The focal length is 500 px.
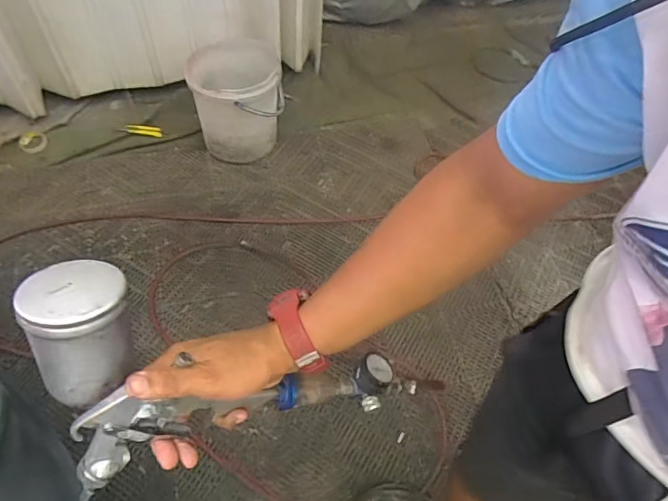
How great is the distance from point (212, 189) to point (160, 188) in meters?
0.18

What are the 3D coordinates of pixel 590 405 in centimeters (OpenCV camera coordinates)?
(26.4, 16.0, 51.6)

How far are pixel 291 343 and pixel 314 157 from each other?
144.0 cm

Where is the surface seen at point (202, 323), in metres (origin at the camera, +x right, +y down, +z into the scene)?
(-0.383, 0.212, 1.450)

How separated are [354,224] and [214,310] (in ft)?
1.77

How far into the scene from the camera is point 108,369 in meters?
0.41

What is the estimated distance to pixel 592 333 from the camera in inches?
20.87

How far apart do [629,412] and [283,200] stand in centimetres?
133.2

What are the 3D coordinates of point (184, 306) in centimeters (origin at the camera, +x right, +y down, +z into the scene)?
(-43.8, 16.6, 145.8)

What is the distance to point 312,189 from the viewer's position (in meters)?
1.73

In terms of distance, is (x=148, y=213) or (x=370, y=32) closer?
(x=148, y=213)

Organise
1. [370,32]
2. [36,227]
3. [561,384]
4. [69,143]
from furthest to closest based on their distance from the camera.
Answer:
[370,32]
[69,143]
[36,227]
[561,384]

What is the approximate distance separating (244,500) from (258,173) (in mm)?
1039

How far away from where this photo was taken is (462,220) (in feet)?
1.33

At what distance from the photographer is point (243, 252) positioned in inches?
61.99

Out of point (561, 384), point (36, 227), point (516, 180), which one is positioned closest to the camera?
point (516, 180)

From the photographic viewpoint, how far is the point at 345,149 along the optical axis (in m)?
1.86

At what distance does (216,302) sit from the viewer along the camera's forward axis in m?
1.48

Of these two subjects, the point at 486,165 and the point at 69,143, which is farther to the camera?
the point at 69,143

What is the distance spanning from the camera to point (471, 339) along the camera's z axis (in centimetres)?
147.9

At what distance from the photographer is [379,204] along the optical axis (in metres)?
1.71

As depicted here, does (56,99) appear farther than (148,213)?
Yes

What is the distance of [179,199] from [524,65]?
1.56 m
